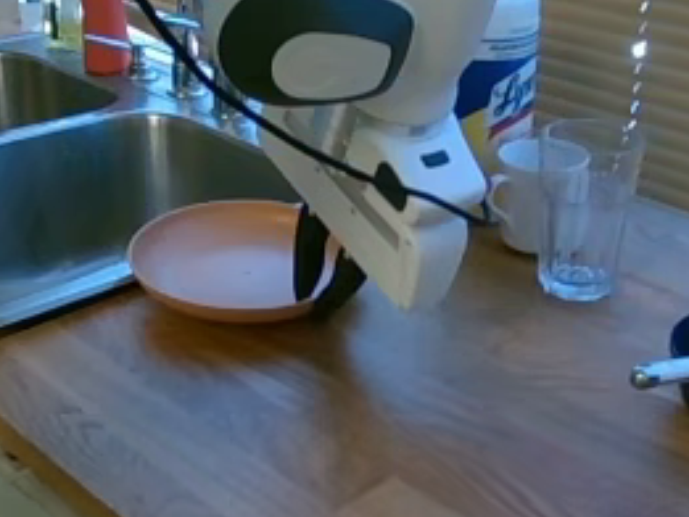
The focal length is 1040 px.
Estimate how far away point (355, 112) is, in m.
0.634
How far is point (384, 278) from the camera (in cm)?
70.3
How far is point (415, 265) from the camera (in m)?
0.663
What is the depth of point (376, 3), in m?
0.549
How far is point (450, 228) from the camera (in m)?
0.665
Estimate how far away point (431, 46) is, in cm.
59.1
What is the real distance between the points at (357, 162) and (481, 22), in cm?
11.6
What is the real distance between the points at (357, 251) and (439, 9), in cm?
19.2
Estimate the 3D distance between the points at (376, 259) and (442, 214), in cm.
7.9
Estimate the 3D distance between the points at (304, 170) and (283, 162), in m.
0.026
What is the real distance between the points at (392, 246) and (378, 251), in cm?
1.5
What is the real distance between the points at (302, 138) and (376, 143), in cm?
11.2
